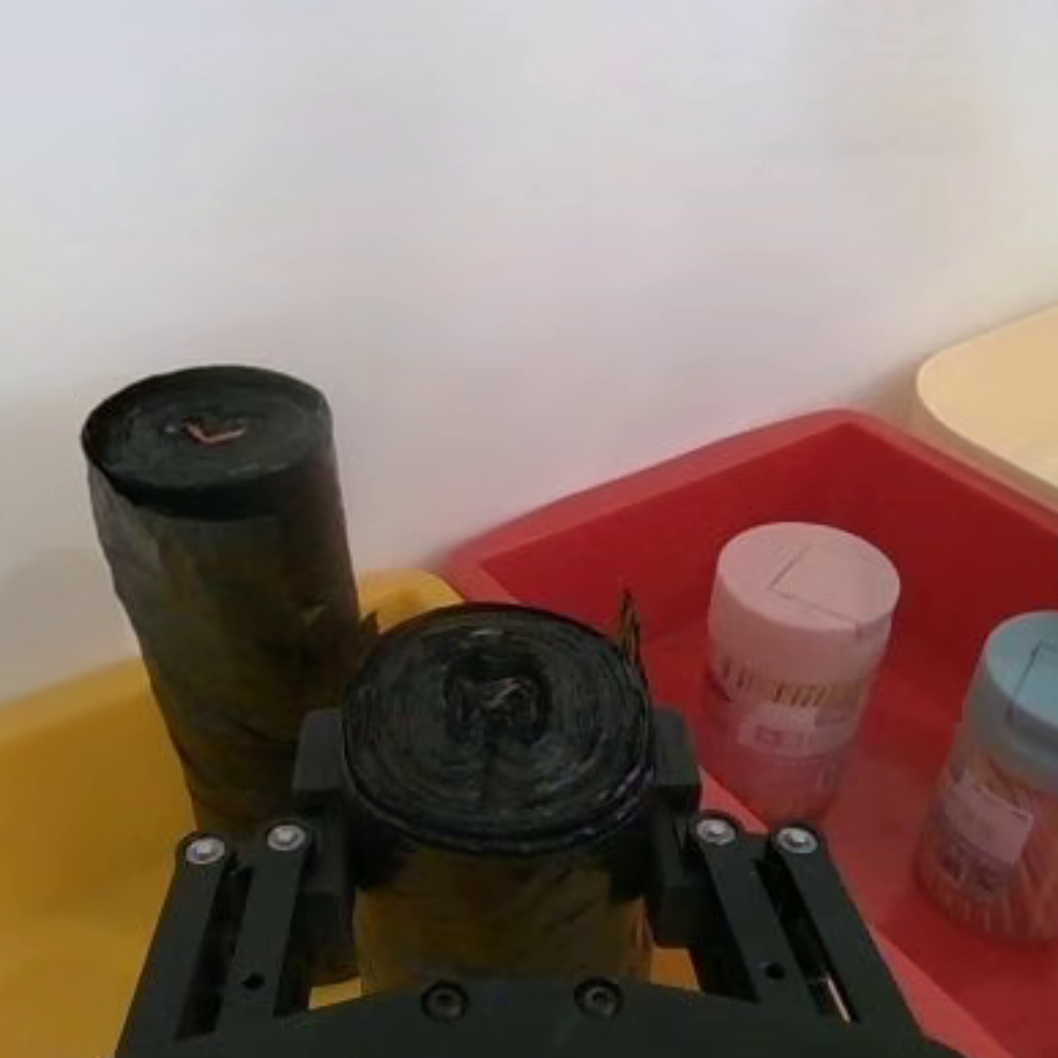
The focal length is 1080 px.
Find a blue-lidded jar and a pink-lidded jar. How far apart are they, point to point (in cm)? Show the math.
Blue-lidded jar: pixel (1026, 832), depth ≈ 27.6 cm
Pink-lidded jar: pixel (802, 608), depth ≈ 29.4 cm
Gap across the image ≈ 7.9 cm
Depth gap = 29.4 − 27.6 = 1.8 cm
Straight-line distance = √(gap across the image² + depth gap²) = √(7.9² + 1.8²) = 8.1 cm
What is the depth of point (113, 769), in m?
0.302
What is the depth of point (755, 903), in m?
0.143
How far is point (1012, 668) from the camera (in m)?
0.270
